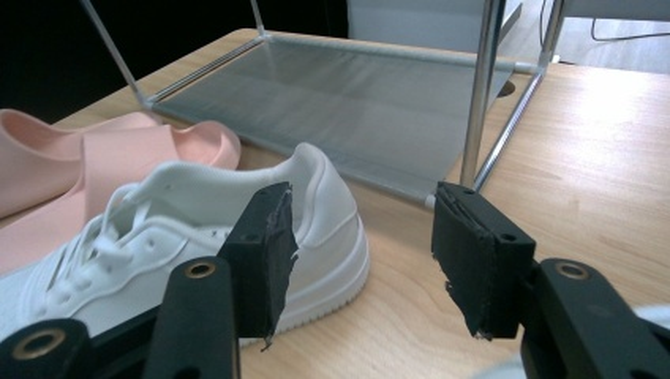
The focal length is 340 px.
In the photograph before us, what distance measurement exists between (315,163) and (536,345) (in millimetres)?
150

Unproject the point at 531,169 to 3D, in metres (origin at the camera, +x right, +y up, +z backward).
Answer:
(0.174, 0.018, -0.299)

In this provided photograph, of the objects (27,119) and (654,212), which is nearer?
(654,212)

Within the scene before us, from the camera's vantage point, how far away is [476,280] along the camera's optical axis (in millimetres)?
77

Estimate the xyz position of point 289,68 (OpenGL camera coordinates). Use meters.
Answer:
(-0.066, 0.185, -0.521)

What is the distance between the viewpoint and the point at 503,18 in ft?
0.567

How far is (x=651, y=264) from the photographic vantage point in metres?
0.223

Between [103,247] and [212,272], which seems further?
[103,247]

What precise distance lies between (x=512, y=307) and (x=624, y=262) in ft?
0.722

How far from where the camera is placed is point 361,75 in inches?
18.40

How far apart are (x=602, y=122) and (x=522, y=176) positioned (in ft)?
0.380

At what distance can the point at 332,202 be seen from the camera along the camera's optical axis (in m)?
0.194

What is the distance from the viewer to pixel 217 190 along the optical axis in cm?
22.2

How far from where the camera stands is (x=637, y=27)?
1681 mm

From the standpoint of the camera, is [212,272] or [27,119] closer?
[212,272]

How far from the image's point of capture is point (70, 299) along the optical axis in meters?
0.184

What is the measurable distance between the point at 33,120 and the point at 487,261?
0.495 m

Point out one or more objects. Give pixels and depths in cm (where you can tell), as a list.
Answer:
- rack leg [482, 95]: 19.8 cm
- inner sneaker [196, 229]
